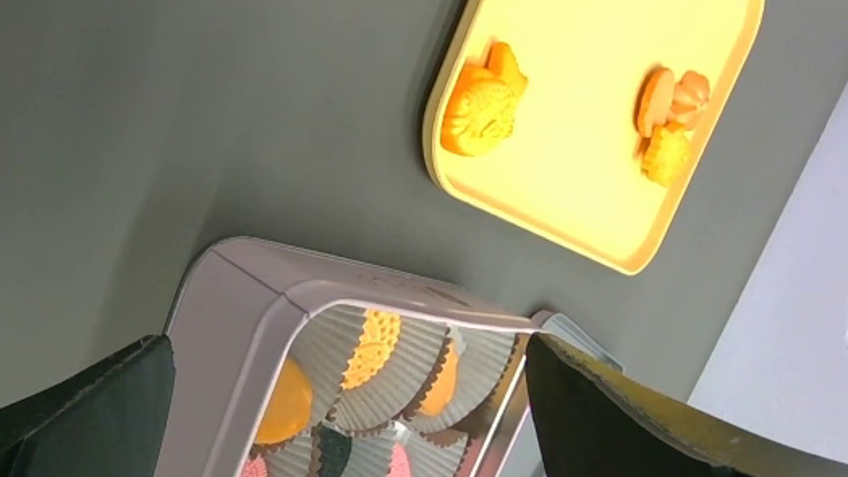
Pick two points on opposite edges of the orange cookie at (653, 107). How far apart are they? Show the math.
Real size ≈ 4.2 cm
Endpoints: (647, 135), (663, 68)
Size in pixels = √((663 - 647)² + (135 - 68)²) = 69 px
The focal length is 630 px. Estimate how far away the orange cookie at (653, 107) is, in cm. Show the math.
Distance = focal length · real size / size in pixels = 630 · 4.2 / 69 = 38.3 cm
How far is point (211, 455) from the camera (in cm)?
19.2
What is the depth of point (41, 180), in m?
0.176
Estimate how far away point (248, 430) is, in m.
0.188
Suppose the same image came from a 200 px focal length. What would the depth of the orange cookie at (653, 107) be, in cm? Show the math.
Distance = focal length · real size / size in pixels = 200 · 4.2 / 69 = 12.2 cm
